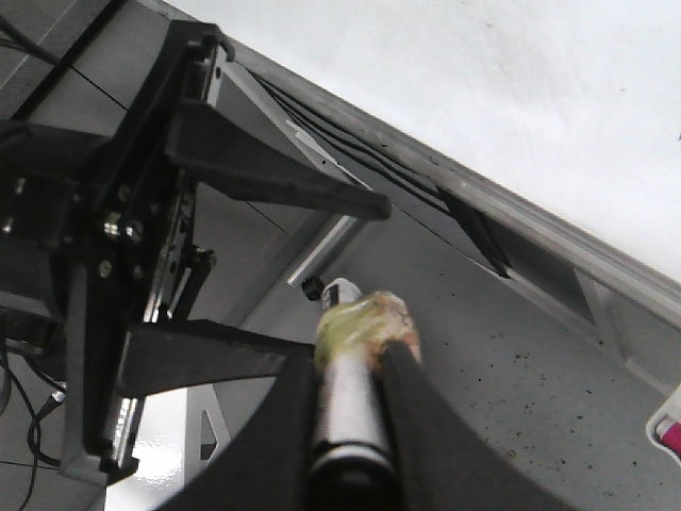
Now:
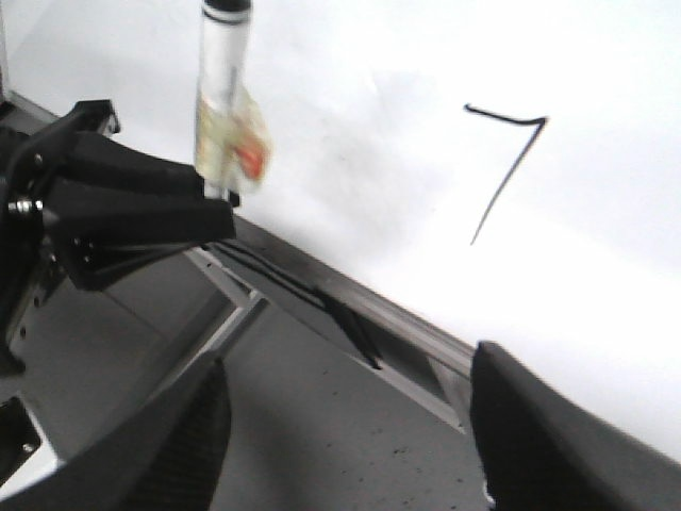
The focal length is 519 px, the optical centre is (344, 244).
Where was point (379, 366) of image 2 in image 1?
[508, 275]
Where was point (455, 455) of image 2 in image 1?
[585, 365]
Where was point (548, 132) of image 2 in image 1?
out of view
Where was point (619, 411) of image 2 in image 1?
out of view
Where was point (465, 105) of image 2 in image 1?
out of view
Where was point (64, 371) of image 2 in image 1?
hidden
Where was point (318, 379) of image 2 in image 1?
[436, 280]
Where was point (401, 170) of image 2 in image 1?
[577, 34]
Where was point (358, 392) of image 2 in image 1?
[478, 295]
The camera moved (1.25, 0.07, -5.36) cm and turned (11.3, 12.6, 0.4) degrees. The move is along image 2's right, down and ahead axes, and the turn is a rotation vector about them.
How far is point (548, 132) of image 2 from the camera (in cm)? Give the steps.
In image 1: out of view, so can't triangulate
Depth by eye: about 24.4 cm
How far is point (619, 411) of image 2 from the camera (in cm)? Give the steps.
In image 1: out of view, so can't triangulate
Depth by eye: about 25.0 cm
